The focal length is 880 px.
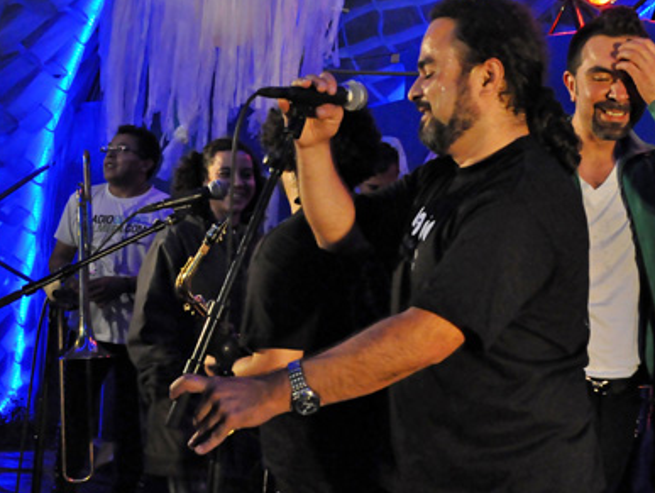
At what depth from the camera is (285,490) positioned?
208 centimetres

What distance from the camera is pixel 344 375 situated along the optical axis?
4.57ft

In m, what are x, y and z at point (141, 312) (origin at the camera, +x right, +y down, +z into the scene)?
(-0.62, 0.22, 2.95)

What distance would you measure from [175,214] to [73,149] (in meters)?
5.73

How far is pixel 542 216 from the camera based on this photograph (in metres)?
1.49

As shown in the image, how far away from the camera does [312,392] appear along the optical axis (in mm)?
1377

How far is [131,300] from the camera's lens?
14.1 ft

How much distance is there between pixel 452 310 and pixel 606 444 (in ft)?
3.61

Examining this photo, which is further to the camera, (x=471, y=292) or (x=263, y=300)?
(x=263, y=300)

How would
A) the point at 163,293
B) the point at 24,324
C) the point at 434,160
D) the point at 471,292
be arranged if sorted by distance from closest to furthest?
1. the point at 471,292
2. the point at 434,160
3. the point at 163,293
4. the point at 24,324

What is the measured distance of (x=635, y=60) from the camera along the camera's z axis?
203cm

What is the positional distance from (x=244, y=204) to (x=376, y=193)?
1.43m

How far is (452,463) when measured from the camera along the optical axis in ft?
5.00

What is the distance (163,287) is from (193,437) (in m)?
1.78

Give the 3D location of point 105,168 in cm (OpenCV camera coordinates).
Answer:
(-113, -40, 452)

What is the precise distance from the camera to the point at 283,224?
2.12m

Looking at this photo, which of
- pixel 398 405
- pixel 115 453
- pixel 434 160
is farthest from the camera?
pixel 115 453

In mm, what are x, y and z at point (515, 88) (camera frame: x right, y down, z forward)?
(359, -300, 1686)

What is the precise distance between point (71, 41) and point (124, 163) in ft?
12.2

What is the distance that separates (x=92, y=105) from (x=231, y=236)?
21.3 ft

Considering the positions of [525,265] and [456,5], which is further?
[456,5]

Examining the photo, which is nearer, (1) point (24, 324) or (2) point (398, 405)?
(2) point (398, 405)

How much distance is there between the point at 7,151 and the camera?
24.7ft
